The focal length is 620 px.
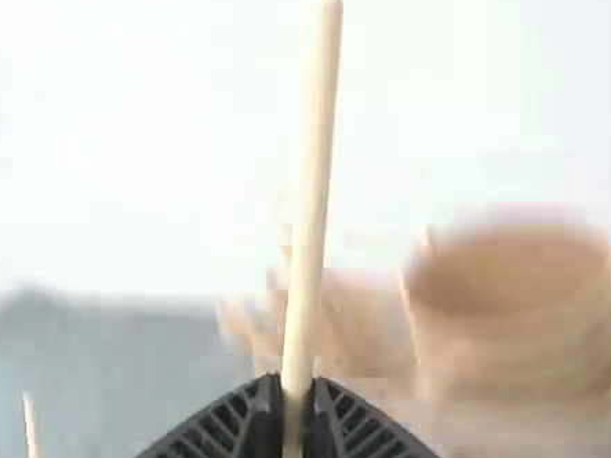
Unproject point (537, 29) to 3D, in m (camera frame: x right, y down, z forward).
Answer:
(0.148, -0.127, 0.399)

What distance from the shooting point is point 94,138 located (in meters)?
0.597

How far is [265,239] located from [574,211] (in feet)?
0.876

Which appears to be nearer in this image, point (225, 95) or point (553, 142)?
point (553, 142)

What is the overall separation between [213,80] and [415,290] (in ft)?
1.092

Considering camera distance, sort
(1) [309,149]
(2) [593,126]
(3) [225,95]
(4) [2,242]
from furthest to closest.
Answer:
1. (4) [2,242]
2. (3) [225,95]
3. (2) [593,126]
4. (1) [309,149]

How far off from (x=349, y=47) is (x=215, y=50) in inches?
4.31

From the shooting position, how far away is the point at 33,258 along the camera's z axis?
2.414ft

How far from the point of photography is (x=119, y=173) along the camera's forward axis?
60.9 cm

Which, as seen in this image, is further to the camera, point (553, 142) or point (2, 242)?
point (2, 242)

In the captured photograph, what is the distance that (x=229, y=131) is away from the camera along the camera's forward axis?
53.2 cm

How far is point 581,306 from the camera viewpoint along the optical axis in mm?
203

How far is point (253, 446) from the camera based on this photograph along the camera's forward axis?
0.112 m

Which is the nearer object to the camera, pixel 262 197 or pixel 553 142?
pixel 553 142

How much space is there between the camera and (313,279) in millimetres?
126

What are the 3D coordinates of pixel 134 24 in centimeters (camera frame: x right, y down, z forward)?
(-13.4, -16.1, 51.1)

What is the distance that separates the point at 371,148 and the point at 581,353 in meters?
0.305

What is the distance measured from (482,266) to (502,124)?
0.227 meters

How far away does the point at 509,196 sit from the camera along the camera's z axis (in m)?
0.467

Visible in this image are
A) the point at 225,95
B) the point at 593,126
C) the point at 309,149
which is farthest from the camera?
the point at 225,95

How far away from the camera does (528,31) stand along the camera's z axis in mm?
402

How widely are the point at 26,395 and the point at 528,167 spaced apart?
0.454 m

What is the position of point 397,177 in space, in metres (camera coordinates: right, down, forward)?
(0.073, -0.041, 0.493)
